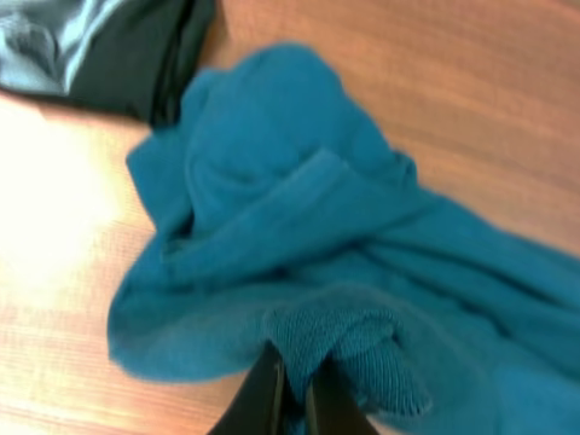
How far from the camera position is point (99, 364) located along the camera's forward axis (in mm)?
300

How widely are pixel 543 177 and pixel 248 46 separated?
0.331 m

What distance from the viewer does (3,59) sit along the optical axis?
0.279m

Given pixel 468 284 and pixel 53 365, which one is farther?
pixel 468 284

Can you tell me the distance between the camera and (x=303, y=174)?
0.980ft

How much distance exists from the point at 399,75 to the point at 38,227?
13.95 inches

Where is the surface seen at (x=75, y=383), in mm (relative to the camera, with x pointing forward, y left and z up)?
(295, 161, -125)

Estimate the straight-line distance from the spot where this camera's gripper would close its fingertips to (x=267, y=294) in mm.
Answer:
208

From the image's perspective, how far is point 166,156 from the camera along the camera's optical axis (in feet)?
1.060

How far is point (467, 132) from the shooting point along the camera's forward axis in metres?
0.398

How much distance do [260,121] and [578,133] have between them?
363 millimetres

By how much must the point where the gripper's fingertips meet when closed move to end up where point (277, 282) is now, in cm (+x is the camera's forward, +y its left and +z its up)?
(21.5, 1.1, -1.7)

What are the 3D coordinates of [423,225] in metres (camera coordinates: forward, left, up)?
(0.328, -0.113, -0.007)

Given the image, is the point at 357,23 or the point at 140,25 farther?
the point at 357,23

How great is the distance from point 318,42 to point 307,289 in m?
0.240

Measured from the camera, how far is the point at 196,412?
0.306 metres

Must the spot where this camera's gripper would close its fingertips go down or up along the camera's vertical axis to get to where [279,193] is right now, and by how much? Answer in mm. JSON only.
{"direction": "up", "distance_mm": 52}

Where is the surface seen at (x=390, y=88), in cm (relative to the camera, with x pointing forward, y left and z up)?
(39.0, -10.1, 12.9)

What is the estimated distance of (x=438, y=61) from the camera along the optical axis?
0.407 m

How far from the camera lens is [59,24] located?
12.23 inches

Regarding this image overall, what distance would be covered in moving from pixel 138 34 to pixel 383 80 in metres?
0.228

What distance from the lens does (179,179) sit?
313mm

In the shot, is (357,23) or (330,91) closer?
(330,91)

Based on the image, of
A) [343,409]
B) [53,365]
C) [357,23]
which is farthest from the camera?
[357,23]

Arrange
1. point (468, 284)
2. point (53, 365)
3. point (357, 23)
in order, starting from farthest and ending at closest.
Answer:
point (357, 23), point (468, 284), point (53, 365)

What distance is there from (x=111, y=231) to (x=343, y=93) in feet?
0.735

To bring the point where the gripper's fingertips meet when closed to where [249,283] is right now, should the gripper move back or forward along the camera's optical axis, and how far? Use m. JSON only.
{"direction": "forward", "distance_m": 0.208}
